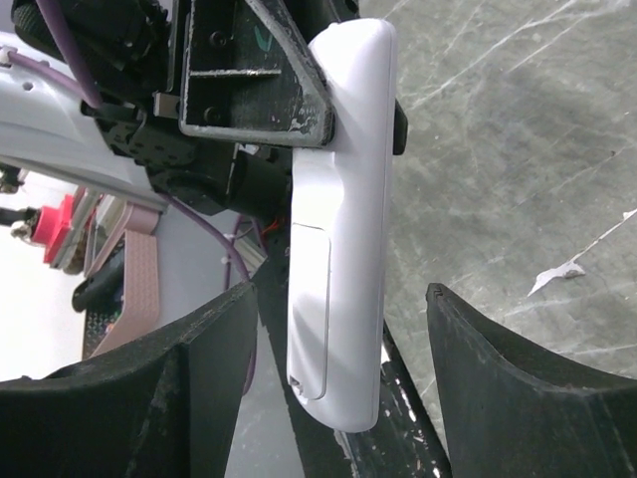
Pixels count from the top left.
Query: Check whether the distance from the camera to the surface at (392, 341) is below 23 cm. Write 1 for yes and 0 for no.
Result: 0
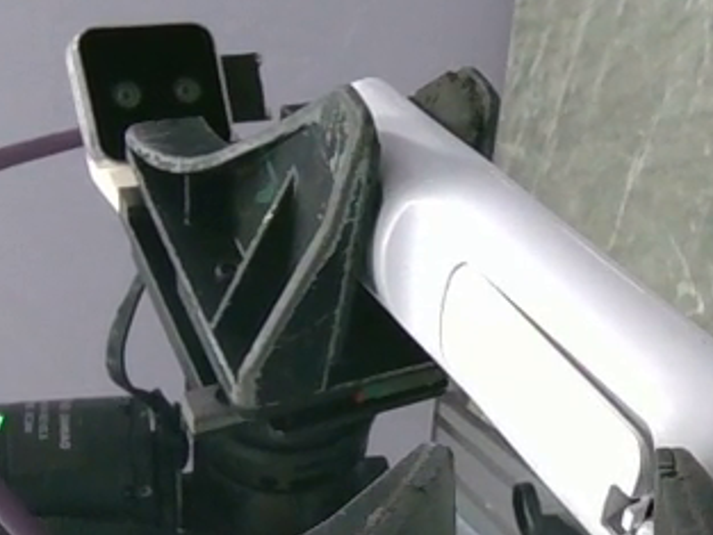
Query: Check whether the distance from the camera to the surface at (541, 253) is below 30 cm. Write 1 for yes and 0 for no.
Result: 1
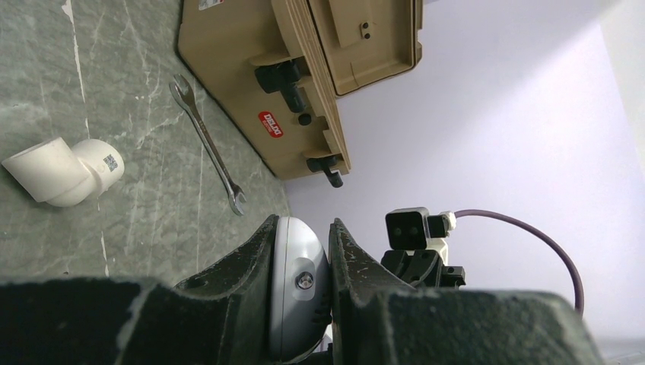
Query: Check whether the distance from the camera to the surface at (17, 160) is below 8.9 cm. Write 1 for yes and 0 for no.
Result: 0
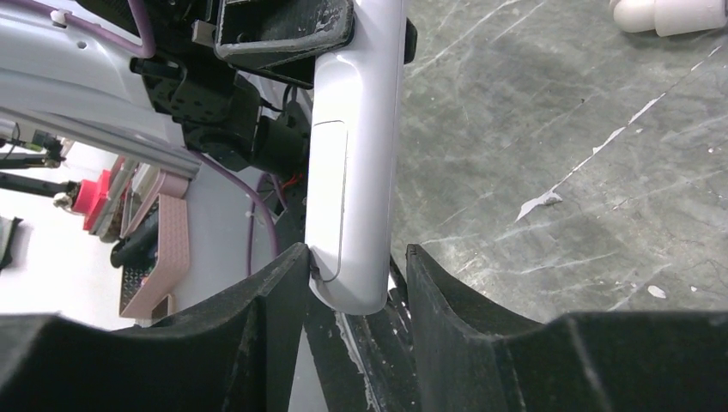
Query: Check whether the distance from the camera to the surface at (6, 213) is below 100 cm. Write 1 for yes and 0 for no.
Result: 0
